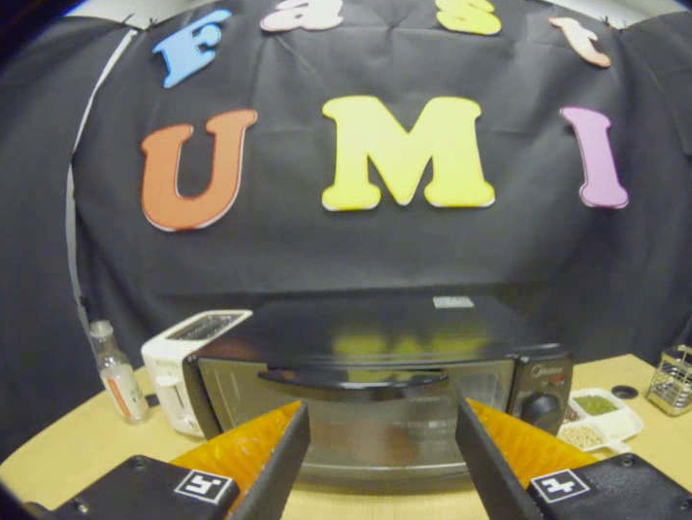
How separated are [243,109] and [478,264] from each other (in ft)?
2.176

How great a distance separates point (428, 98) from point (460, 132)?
0.396 feet

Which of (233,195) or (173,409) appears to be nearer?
(173,409)

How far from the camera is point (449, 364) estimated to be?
211 mm

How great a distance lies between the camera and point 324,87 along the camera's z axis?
0.614 meters

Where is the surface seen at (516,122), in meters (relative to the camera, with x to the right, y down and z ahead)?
(0.374, -0.375, 0.573)

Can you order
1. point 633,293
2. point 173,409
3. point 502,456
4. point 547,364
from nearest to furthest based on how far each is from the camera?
point 502,456
point 547,364
point 173,409
point 633,293

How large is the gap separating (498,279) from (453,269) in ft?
0.326

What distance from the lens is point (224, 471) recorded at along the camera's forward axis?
7.5cm

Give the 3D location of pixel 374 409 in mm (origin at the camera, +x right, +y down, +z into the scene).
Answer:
(20, 138, 226)

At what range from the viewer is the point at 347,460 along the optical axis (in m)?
0.238

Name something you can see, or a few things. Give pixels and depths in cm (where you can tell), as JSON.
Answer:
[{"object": "white divided tray", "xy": [610, 419], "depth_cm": 26.2}, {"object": "small clear bottle", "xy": [117, 373]}, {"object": "control knob", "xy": [541, 407], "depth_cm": 18.9}, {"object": "toaster oven", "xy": [378, 388], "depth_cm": 20.2}, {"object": "white toaster", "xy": [172, 368], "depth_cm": 33.0}, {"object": "wire holder", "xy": [676, 380]}]

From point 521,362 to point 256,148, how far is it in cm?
65.3

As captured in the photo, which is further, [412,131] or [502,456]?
[412,131]

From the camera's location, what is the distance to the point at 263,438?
10.4 centimetres

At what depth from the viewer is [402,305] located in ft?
1.286

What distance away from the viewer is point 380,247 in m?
0.611

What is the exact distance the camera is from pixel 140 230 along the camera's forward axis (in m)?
0.644
